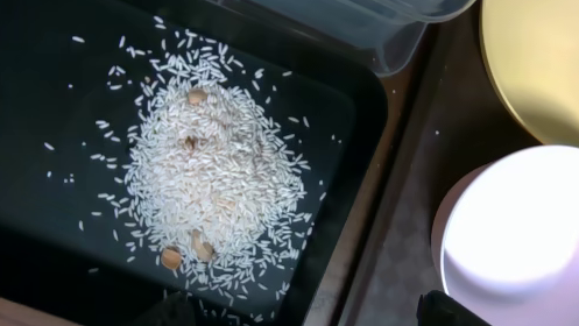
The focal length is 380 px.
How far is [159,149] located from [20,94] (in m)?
0.092

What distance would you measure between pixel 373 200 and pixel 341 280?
0.057 m

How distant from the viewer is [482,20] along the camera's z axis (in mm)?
226

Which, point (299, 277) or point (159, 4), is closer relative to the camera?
point (159, 4)

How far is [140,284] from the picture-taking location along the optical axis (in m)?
0.245

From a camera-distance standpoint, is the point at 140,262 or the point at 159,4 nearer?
the point at 159,4

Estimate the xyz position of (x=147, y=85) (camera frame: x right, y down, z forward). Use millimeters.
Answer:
(-87, -48, 238)

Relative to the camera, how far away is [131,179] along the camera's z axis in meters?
0.241

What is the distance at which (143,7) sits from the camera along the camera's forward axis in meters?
0.234

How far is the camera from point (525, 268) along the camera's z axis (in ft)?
0.800

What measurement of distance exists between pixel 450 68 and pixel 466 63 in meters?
0.011

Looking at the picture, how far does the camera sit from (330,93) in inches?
9.42

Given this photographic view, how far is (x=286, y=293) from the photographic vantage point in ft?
0.806

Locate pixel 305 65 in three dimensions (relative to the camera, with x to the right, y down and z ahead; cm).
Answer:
(1.0, -5.8, 22.8)

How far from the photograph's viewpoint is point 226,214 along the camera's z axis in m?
0.234

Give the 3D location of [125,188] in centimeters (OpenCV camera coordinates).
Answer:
(-10.3, 1.6, 24.1)

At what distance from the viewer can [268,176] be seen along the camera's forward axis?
0.237 m

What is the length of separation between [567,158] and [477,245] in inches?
2.98

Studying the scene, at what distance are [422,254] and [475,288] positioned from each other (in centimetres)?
4.4

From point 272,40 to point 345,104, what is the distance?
0.198 ft
